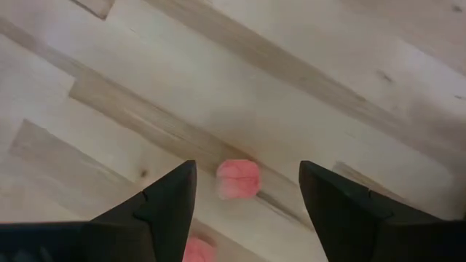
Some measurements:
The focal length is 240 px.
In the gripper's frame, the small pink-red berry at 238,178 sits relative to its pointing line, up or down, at 2.6 centimetres down.
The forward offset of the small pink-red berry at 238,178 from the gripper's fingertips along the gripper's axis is 3.4 centimetres.
